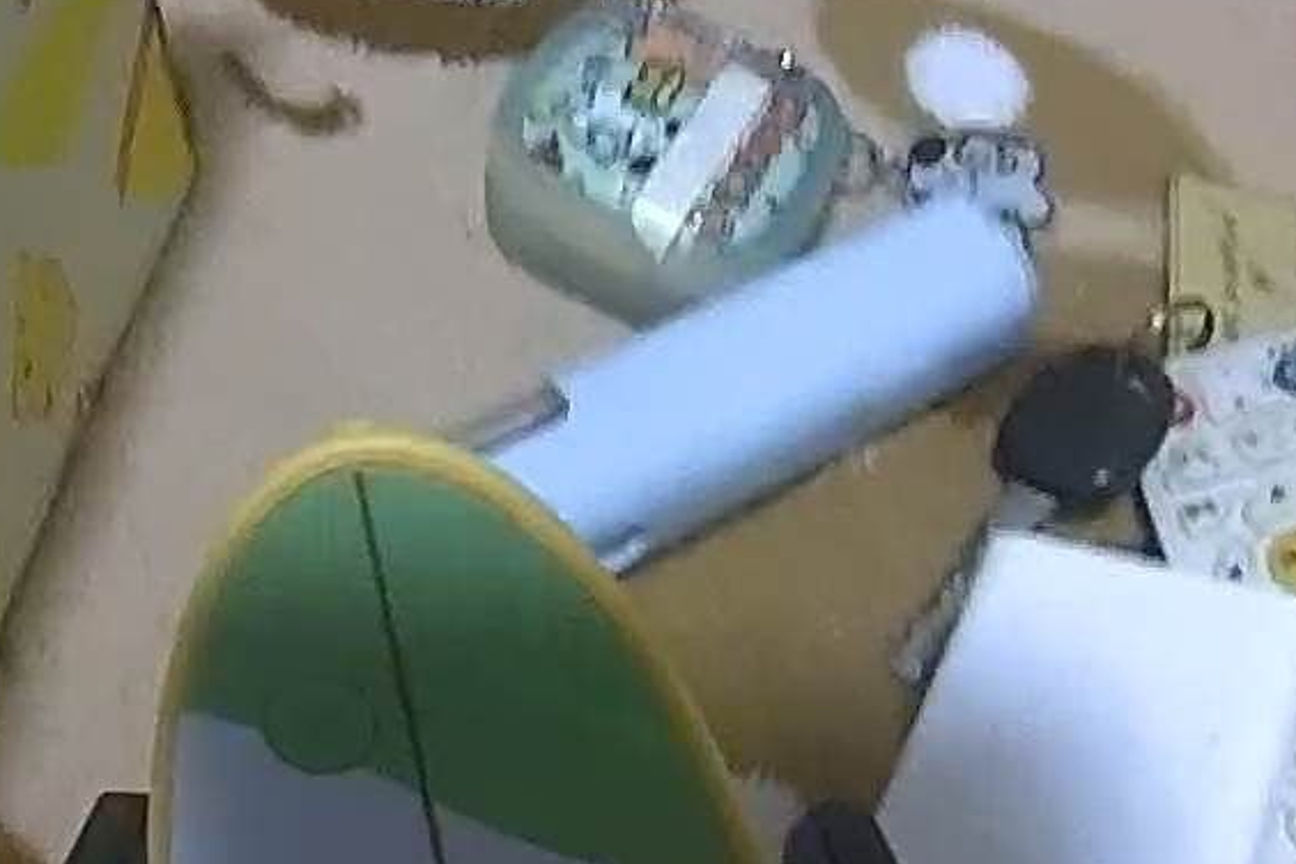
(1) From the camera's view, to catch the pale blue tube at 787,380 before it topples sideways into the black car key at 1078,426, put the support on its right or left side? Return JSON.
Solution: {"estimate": "right"}
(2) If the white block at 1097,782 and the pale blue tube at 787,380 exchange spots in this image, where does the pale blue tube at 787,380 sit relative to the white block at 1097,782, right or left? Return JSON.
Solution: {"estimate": "right"}
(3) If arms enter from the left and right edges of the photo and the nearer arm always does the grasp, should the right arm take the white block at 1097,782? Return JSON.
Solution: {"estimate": "yes"}
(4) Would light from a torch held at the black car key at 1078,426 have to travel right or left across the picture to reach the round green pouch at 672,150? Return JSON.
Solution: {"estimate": "left"}
